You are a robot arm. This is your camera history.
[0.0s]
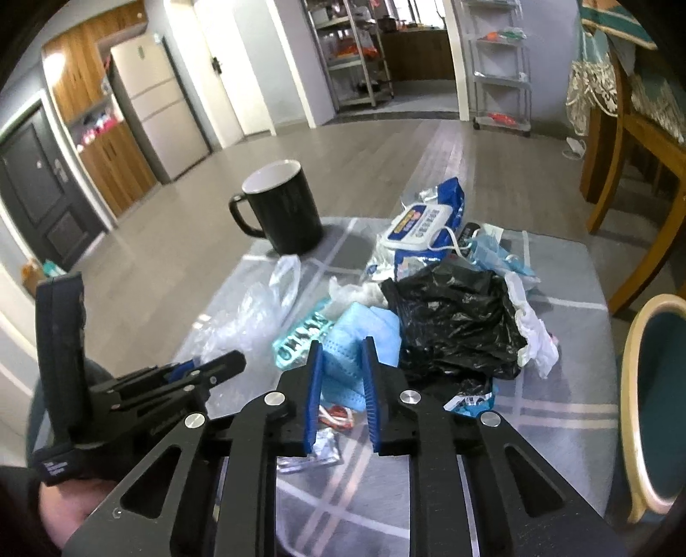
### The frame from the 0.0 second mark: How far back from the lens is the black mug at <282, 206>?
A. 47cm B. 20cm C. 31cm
C. 31cm

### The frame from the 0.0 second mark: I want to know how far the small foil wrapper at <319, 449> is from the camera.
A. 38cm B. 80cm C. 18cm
C. 18cm

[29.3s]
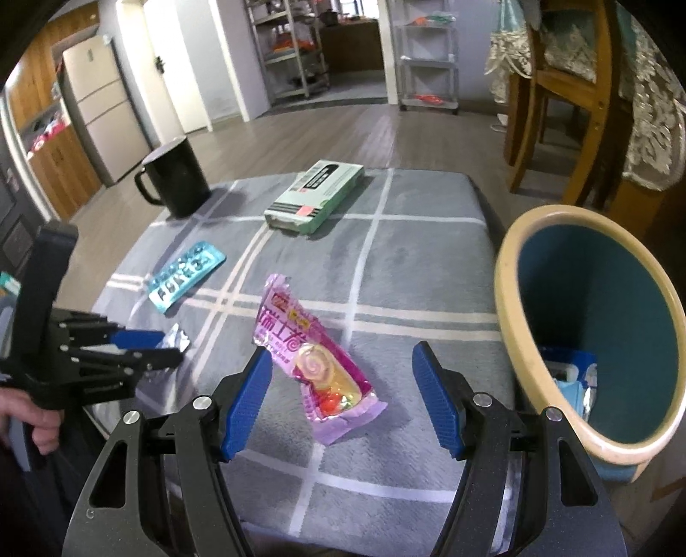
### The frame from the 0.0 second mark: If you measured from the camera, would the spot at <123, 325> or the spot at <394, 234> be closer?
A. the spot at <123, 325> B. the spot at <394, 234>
B. the spot at <394, 234>

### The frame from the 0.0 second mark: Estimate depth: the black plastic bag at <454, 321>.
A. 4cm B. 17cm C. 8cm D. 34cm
B. 17cm

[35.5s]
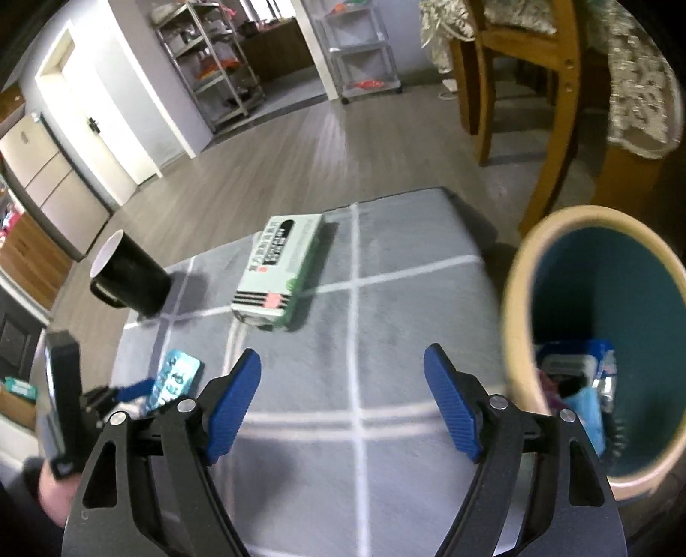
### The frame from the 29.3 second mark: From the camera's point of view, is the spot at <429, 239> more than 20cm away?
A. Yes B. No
A. Yes

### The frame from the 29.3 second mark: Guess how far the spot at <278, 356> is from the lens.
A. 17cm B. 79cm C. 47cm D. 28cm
A. 17cm

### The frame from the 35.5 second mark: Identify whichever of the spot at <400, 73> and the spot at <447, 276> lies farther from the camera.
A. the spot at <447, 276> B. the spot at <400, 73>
B. the spot at <400, 73>

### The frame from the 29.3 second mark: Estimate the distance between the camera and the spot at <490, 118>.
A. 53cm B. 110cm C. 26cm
B. 110cm

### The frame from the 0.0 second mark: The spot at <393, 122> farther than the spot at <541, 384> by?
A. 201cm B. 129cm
B. 129cm

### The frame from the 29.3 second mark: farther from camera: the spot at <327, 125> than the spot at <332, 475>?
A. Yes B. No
A. Yes

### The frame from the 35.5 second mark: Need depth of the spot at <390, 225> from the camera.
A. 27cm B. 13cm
A. 27cm

